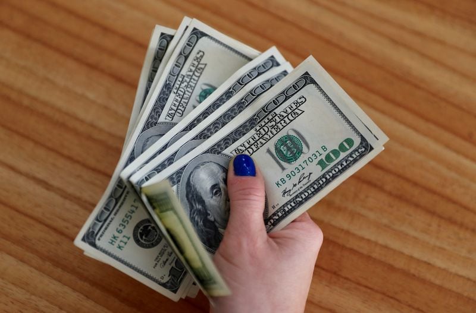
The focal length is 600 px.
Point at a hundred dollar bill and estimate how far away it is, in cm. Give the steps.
Position in the image: (122, 203)
Edge pixels: (119, 269), (205, 25)
Size in the image = √((205 − 119)² + (269 − 25)²) = 259 px
True size ≈ 15.4 cm
Distance = focal length × true size ÷ size in the image = 600 × 15.4 ÷ 259 = 35.7 cm
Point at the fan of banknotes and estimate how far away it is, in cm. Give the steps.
Position in the image: (200, 145)
Edge pixels: (93, 257), (322, 69)
Size in the image = √((322 − 93)² + (257 − 69)²) = 296 px
True size ≈ 17.4 cm
Distance = focal length × true size ÷ size in the image = 600 × 17.4 ÷ 296 = 35.3 cm
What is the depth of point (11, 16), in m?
0.378
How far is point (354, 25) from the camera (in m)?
0.387
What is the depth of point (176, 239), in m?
0.327
